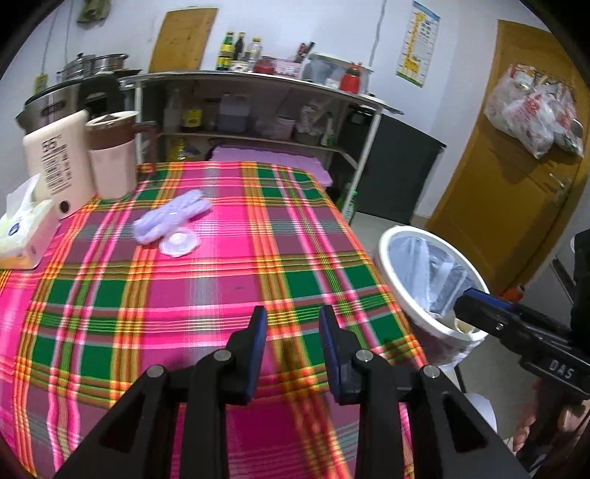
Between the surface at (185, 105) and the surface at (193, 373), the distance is 122 cm.
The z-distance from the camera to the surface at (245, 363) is 8 cm.
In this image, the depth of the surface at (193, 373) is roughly 7 cm.
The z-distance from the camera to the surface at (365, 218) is 143 cm.
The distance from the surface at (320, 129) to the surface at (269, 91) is 36 cm.
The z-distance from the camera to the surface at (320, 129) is 107 cm.
